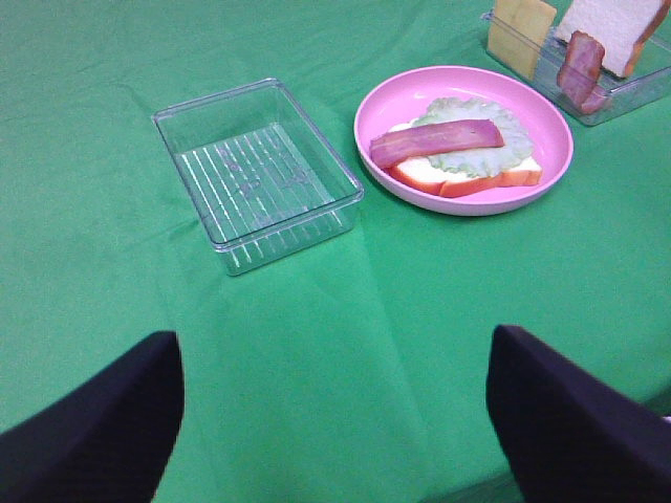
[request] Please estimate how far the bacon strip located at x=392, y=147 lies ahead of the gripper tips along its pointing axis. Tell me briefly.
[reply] 398 mm along the approach axis.
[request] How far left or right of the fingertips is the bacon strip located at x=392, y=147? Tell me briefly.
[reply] Close to 63 mm right.
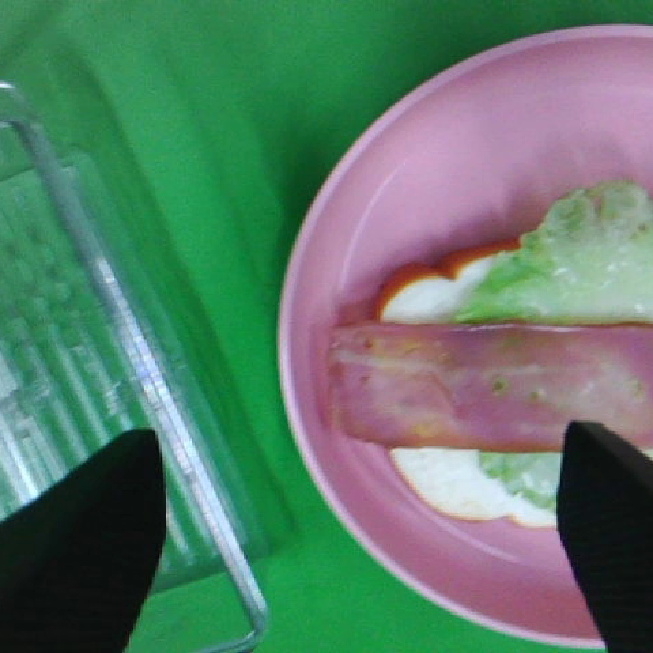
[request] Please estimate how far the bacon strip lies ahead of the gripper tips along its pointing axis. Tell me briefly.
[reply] 97 mm along the approach axis.
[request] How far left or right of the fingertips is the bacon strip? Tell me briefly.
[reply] Close to 39 mm right.
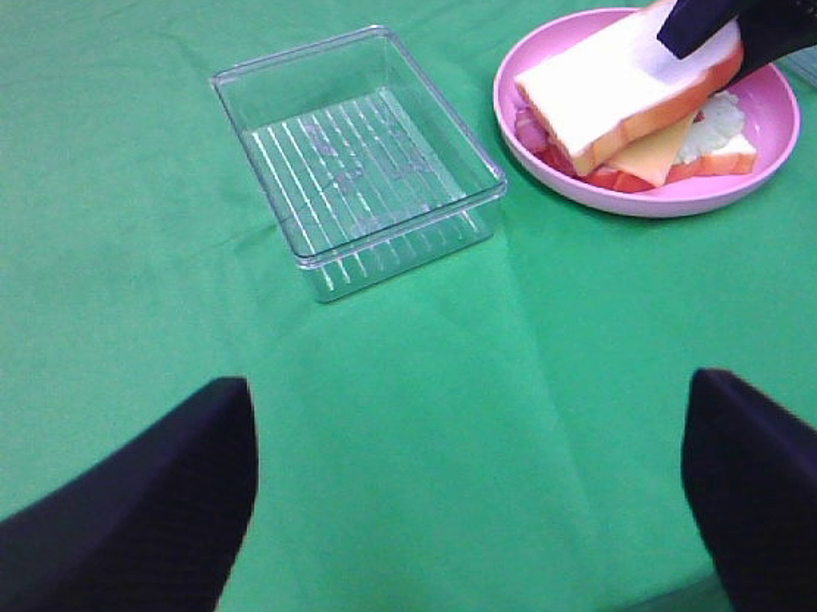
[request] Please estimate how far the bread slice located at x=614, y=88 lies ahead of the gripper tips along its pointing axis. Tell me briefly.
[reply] 375 mm along the approach axis.
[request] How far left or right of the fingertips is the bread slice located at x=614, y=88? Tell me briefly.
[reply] Close to 102 mm right.
